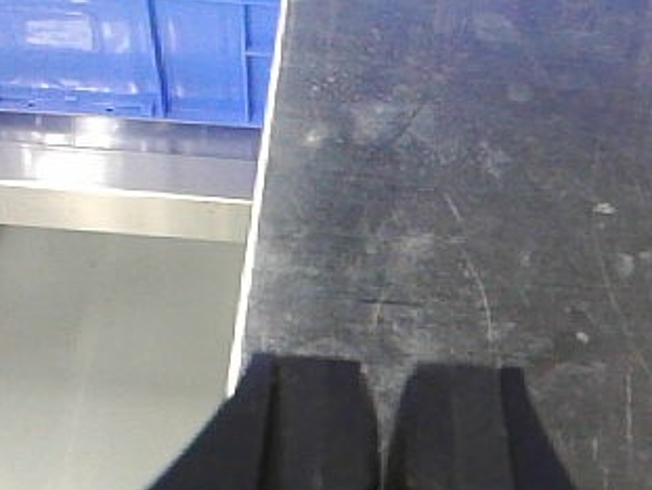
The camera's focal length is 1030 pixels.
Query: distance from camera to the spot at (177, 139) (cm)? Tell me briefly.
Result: 79.0 cm from the camera.
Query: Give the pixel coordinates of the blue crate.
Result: (9, 24)
